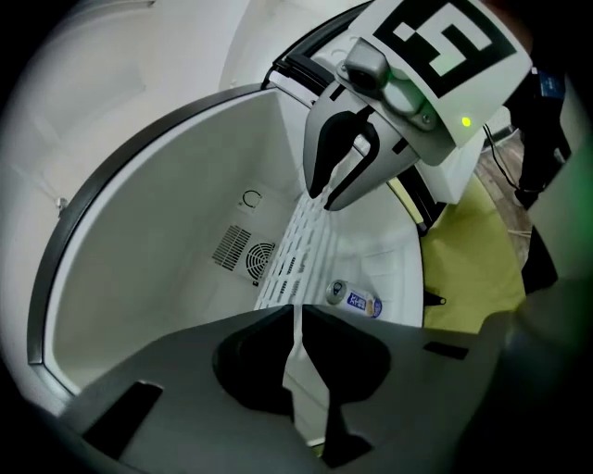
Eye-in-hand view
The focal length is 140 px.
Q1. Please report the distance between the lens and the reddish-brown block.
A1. I don't see a reddish-brown block.

Q2. What is the distance between the camera and the spot at (381,273)?
A2. Around 0.318 m

Q3. How far back from the lens is the spot at (330,119)?
A3. Around 0.097 m

